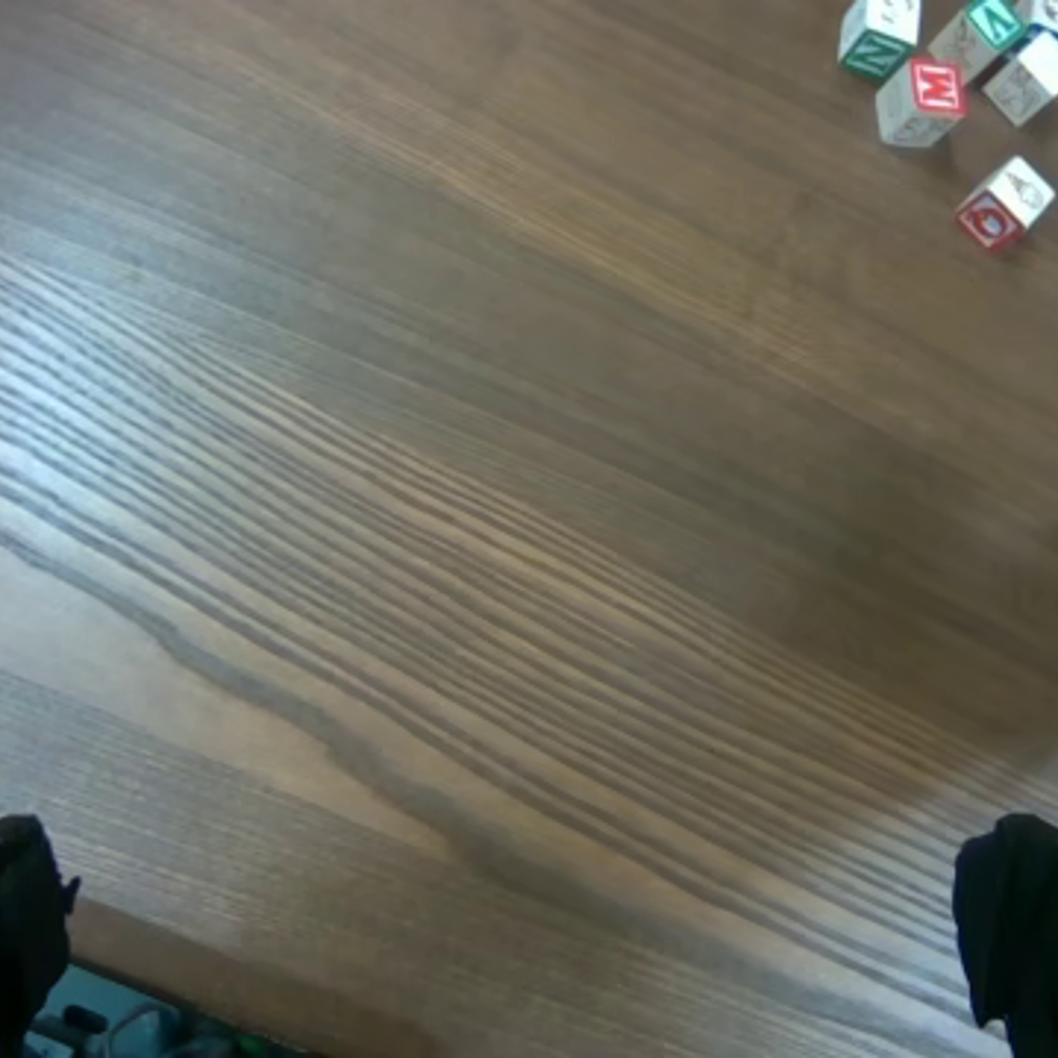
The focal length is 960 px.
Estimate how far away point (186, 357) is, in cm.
40.9
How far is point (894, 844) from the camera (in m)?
0.432
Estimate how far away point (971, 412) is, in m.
0.483
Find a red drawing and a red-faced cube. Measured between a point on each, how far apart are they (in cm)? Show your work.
Red drawing: at (983, 216), depth ≈ 49.4 cm
Red-faced cube: at (924, 92), depth ≈ 48.3 cm
Gap across the image ≈ 6.9 cm
Depth gap = 49.4 − 48.3 = 1.1 cm
Distance = √(gap across the image² + depth gap²) = √(6.9² + 1.1²) = 7.0 cm
